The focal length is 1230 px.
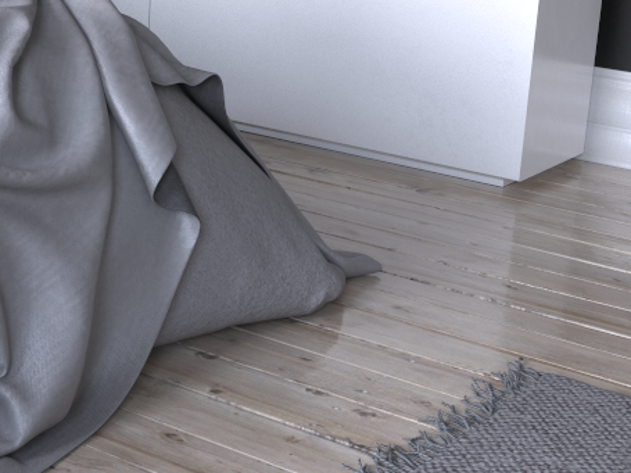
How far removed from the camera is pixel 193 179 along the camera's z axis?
2.40 m

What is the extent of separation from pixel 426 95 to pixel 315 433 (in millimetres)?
1884

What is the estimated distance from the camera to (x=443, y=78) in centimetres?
379

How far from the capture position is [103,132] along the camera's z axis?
219 centimetres

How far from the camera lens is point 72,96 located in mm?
2218

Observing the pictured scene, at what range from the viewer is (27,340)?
2.04 meters

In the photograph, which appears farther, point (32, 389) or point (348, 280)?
point (348, 280)

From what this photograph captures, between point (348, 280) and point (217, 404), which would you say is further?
point (348, 280)

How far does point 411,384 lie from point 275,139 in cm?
200

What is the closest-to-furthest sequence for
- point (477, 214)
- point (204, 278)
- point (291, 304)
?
point (204, 278), point (291, 304), point (477, 214)

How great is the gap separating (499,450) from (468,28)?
188 cm

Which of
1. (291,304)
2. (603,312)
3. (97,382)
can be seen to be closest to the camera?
(97,382)

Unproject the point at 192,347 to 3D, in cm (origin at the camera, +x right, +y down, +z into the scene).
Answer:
(-24, 22, 247)

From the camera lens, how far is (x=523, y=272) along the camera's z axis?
3043 mm

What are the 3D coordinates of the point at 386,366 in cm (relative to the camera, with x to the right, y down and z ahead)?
(14, 25, 244)

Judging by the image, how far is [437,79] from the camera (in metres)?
3.80

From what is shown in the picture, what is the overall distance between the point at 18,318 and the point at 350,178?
74.1 inches

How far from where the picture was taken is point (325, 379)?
7.75 feet

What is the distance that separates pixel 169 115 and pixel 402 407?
0.73 meters

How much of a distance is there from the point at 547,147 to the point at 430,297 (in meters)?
1.21

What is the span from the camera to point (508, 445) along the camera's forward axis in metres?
2.13

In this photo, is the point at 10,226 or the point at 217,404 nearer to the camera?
the point at 10,226

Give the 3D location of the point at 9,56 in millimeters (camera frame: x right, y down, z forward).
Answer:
(-526, -310, 2113)
